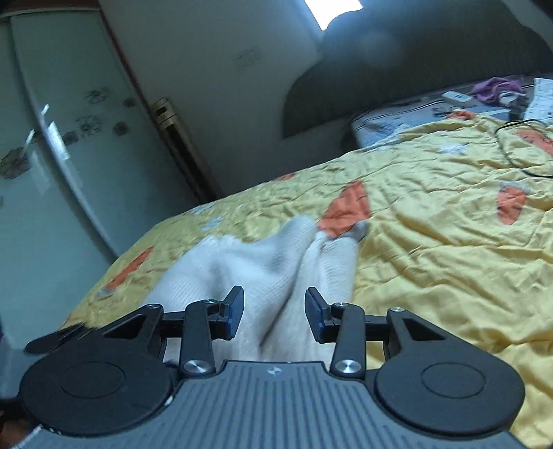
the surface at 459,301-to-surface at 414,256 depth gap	0.074 m
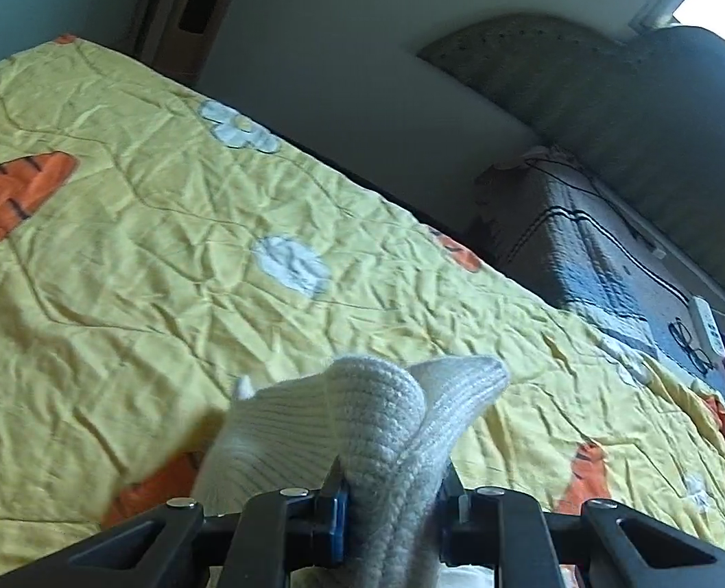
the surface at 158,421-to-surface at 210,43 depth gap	0.818 m
